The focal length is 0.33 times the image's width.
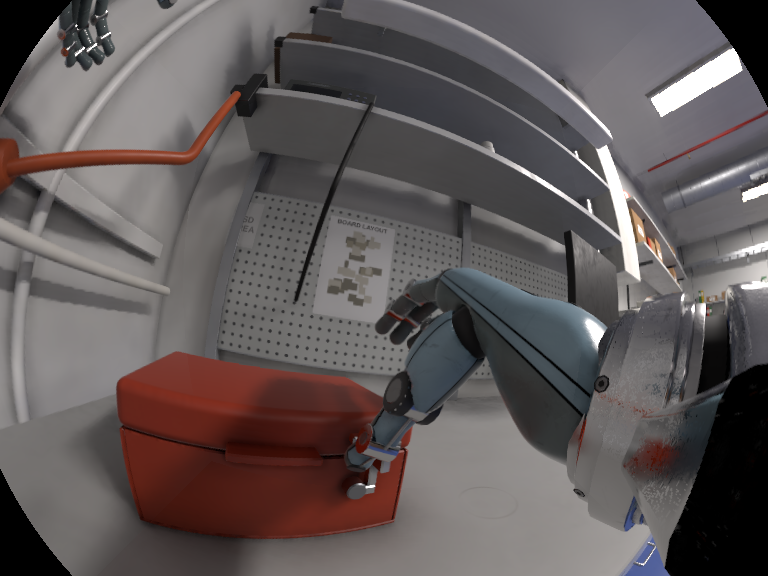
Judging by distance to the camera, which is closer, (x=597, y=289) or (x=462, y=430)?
(x=462, y=430)

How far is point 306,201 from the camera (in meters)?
0.710

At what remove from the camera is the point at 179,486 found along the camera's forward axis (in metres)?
0.093

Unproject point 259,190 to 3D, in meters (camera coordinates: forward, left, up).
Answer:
(0.710, 0.398, 0.311)

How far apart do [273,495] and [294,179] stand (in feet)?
2.710

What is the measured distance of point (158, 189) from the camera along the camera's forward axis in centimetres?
45.0

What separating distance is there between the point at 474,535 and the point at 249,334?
0.652 metres

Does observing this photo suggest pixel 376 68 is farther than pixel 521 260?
No

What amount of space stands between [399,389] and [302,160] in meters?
0.857

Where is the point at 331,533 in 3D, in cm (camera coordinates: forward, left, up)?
(13.7, 4.3, -20.1)

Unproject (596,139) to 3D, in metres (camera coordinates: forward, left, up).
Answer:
(0.777, -1.022, 0.714)

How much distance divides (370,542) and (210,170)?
0.996 meters

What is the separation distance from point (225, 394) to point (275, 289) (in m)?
0.548

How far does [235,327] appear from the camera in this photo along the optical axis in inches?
23.74

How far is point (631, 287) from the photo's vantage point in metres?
1.348

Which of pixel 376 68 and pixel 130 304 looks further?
pixel 376 68

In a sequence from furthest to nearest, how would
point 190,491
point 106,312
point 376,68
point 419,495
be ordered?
point 376,68 → point 106,312 → point 419,495 → point 190,491

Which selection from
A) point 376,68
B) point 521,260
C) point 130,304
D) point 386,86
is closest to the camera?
point 130,304

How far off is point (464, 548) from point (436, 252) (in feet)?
2.497

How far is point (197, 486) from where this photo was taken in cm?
10.0

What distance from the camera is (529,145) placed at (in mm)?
820

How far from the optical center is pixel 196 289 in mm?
615

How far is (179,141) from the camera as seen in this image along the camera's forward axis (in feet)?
1.525
